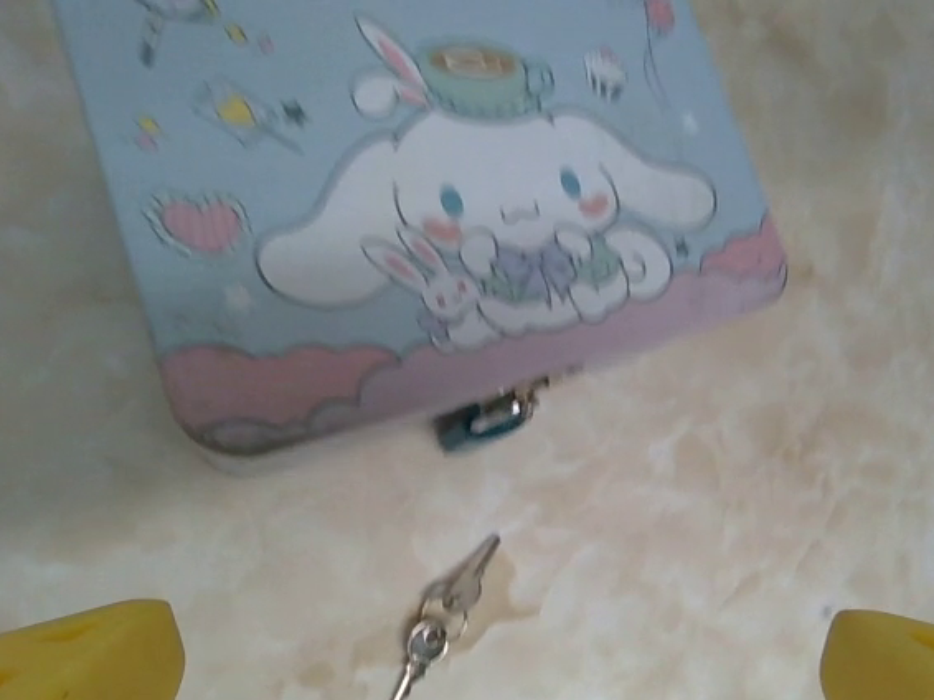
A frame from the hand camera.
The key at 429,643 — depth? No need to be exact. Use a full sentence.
The key at 429,643 has a depth from the camera of 207 mm.

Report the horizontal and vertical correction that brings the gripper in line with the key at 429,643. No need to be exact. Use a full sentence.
The sideways and vertical offset from the gripper's axis to the key at 429,643 is 23 mm left and 88 mm down.

